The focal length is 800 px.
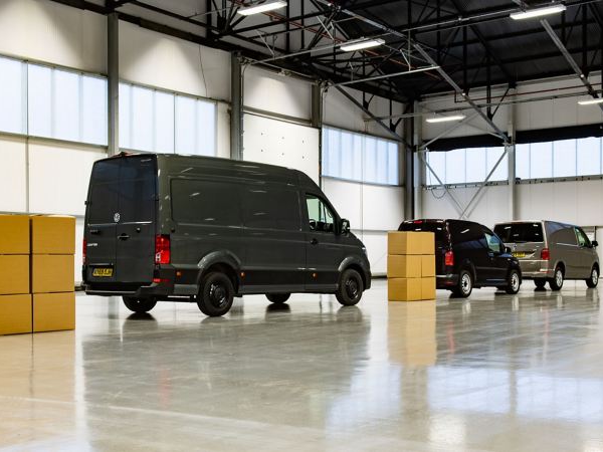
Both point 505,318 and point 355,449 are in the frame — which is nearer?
point 355,449

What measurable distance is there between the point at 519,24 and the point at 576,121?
17.7 ft

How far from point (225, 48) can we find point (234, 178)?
45.5 feet

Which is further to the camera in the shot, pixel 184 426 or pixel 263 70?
pixel 263 70

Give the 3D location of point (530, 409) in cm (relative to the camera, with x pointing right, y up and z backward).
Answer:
(143, -115, -501)

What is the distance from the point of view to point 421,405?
5099mm

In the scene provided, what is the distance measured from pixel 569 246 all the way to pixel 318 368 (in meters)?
16.7

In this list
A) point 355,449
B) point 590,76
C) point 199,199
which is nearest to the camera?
point 355,449

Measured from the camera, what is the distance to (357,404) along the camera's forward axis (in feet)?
16.8

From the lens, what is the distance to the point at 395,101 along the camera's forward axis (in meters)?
35.1

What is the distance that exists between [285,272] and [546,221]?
10.1 m

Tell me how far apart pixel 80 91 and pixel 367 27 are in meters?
12.3

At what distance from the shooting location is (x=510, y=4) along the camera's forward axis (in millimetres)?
25452

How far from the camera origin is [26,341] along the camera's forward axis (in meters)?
8.73

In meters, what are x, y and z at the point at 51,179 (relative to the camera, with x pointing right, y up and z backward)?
(-6.33, 1.18, -20.08)

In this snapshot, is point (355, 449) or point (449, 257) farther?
point (449, 257)

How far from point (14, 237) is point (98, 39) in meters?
13.1

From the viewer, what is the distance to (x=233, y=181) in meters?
12.2

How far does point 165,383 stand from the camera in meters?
5.91

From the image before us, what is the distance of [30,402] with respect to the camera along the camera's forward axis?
5.11 metres

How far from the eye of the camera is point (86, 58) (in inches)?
823

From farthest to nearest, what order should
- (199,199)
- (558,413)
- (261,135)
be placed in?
(261,135) → (199,199) → (558,413)

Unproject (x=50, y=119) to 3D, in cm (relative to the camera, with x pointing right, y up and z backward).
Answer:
(-633, 270, -2000)
